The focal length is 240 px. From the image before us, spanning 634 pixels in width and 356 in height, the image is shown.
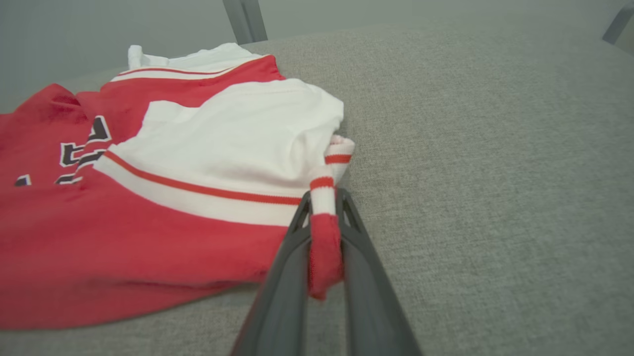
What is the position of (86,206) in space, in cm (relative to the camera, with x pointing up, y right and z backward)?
(-1.5, -11.7, -12.0)

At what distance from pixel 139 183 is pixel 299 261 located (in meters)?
0.104

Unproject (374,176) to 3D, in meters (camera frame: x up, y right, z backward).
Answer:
(0.000, 0.033, -0.140)

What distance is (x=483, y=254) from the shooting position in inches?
4.30

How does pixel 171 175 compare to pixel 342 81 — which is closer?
pixel 171 175

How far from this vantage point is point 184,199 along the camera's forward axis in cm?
11.7

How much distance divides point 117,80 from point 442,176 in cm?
27.2

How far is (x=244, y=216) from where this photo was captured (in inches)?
4.47

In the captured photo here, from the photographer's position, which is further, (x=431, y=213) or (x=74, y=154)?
(x=74, y=154)

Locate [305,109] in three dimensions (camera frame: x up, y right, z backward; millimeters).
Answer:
(41, -7, -149)

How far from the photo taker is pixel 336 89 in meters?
0.198

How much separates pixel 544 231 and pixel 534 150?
56 mm

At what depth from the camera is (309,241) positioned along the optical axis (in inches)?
2.95

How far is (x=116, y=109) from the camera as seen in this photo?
18.7cm

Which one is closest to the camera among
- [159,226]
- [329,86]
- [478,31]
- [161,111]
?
[159,226]

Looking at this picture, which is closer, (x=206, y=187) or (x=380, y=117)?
(x=206, y=187)

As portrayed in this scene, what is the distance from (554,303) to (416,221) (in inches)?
2.46

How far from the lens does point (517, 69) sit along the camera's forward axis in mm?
198

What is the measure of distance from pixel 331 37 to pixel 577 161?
0.834 feet

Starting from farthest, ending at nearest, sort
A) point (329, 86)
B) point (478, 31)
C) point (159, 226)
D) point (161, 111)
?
point (478, 31)
point (329, 86)
point (161, 111)
point (159, 226)

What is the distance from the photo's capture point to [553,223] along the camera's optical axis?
115 millimetres

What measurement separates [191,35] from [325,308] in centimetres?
68.6

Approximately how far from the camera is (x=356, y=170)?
14.4 cm
